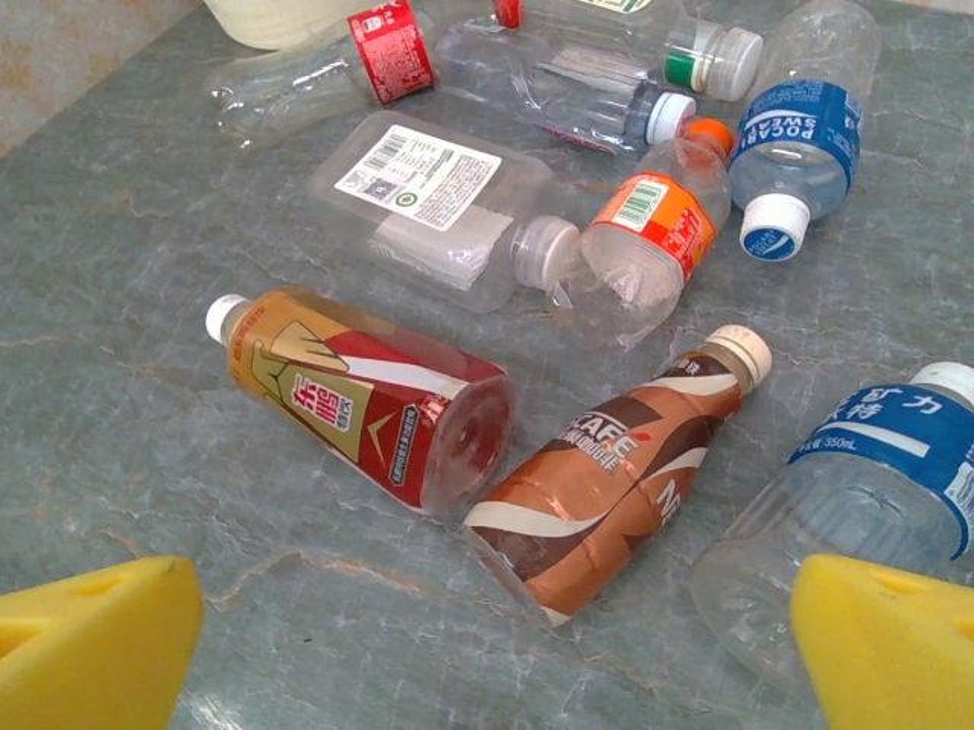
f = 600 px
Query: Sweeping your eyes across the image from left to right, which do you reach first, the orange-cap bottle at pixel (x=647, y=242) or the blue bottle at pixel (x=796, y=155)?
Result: the orange-cap bottle
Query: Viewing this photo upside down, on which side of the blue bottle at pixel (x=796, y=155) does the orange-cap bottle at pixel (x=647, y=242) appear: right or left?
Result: right
